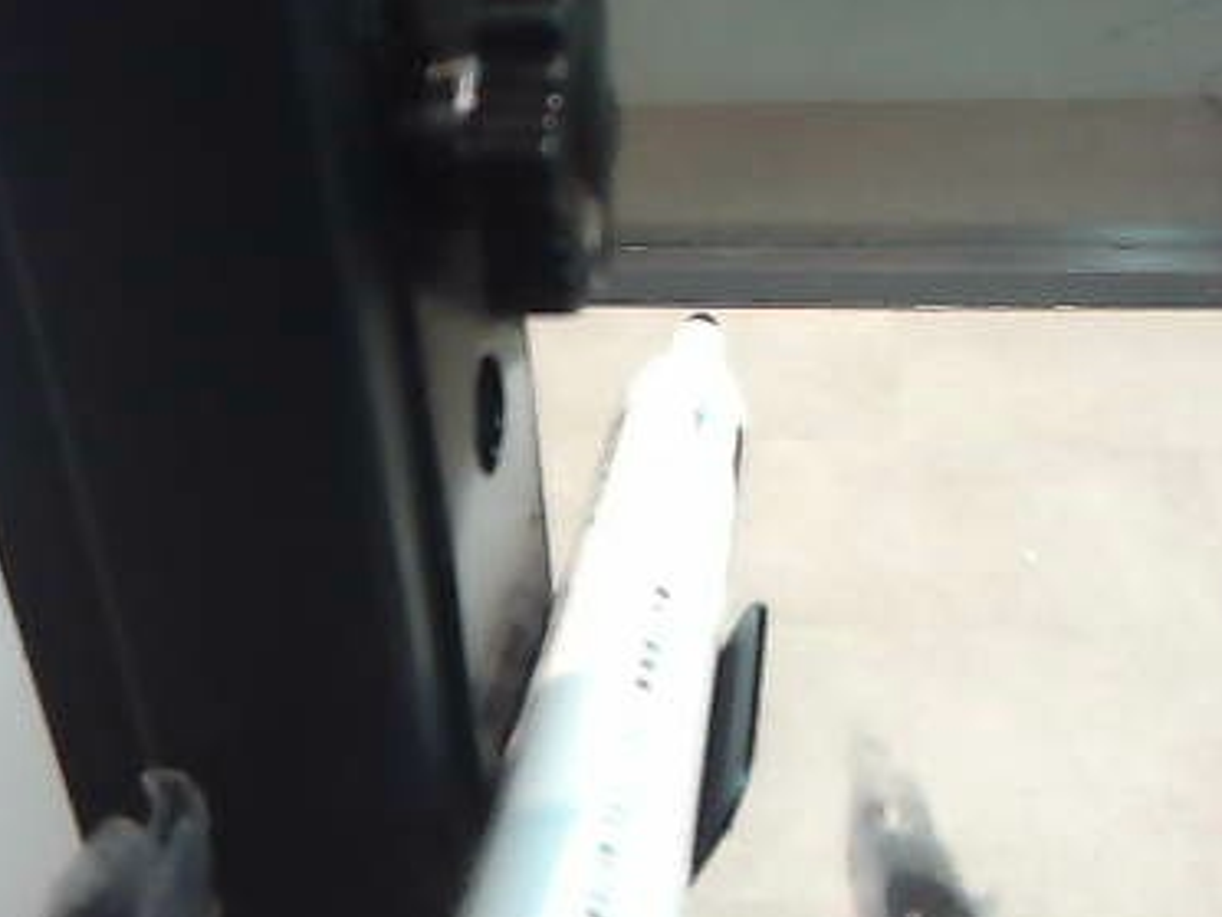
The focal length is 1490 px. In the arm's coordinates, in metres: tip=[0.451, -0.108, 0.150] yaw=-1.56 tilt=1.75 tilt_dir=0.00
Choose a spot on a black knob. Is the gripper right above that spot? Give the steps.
Black knob: at (497, 106)
Where the gripper would land: (529, 869)
Error right in the image ≈ 0.001 m
Error up in the image ≈ 0.010 m
Image right, in the arm's axes = (cos(yaw), sin(yaw)) = (cos(-1.56), sin(-1.56)) = (0.011, -1.000)
Image up, in the arm's axes = (-sin(yaw), cos(yaw)) = (1.000, 0.011)
Move = error right * image right + error up * image up = 0.001 * (0.011, -1.000) + 0.010 * (1.000, 0.011) = (0.010, -0.001) m
Target = tip + move = (0.451, -0.108) + (0.010, -0.001) = (0.461, -0.109) m
Distance to move = sqrt(0.010^2 + (-0.001)^2) = 0.010 m
Lined up (within 0.02 m)? 0.010 < 0.02, so yes
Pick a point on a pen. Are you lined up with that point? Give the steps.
Pen: at (622, 681)
Where the gripper would land: (529, 869)
Error right in the image ≈ 0.005 m
Error up in the image ≈ 0.019 m
Image right, in the arm's axes = (cos(yaw), sin(yaw)) = (cos(-1.56), sin(-1.56)) = (0.011, -1.000)
Image up, in the arm's axes = (-sin(yaw), cos(yaw)) = (1.000, 0.011)
Move = error right * image right + error up * image up = 0.005 * (0.011, -1.000) + 0.019 * (1.000, 0.011) = (0.019, -0.005) m
Target = tip + move = (0.451, -0.108) + (0.019, -0.005) = (0.470, -0.113) m
Distance to move = sqrt(0.019^2 + (-0.005)^2) = 0.01965 m
Lined up (within 0.02 m)? 0.01965 < 0.02, so yes
